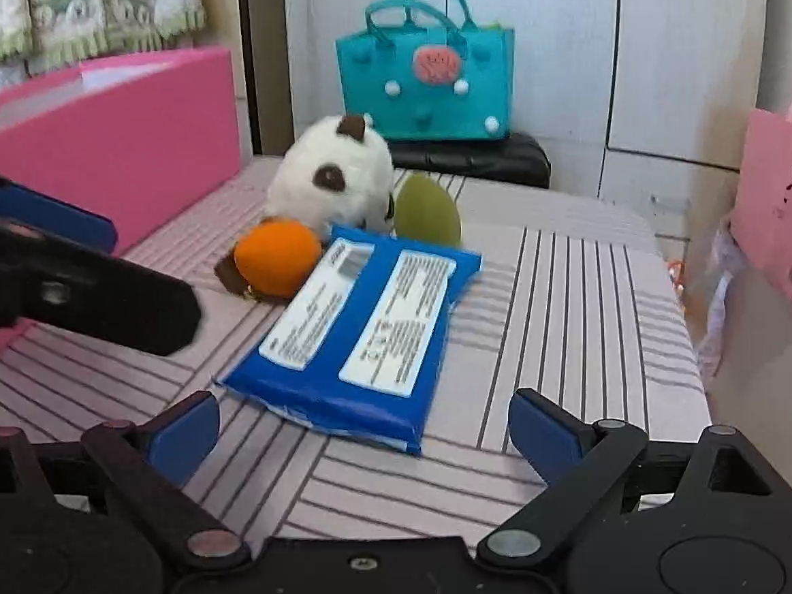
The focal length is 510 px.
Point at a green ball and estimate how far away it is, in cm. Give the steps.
Position in the image: (428, 213)
Endpoints: (394, 201), (459, 214)
Size in pixels = √((459 - 394)² + (214 - 201)²) = 66 px
Actual size ≈ 3.9 cm
Depth = focal length × actual size / size in pixels = 510 × 3.9 / 66 = 30.1 cm
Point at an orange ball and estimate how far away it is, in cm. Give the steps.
Position in the image: (277, 257)
Endpoints: (250, 290), (297, 222)
Size in pixels = √((297 - 250)² + (290 - 222)²) = 83 px
Actual size ≈ 4.3 cm
Depth = focal length × actual size / size in pixels = 510 × 4.3 / 83 = 26.4 cm
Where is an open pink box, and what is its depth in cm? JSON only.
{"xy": [111, 130], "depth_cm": 27.7}
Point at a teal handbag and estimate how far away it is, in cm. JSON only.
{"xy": [425, 82], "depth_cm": 82.7}
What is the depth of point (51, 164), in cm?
23.8
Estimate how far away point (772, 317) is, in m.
0.694
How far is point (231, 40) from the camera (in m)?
1.159
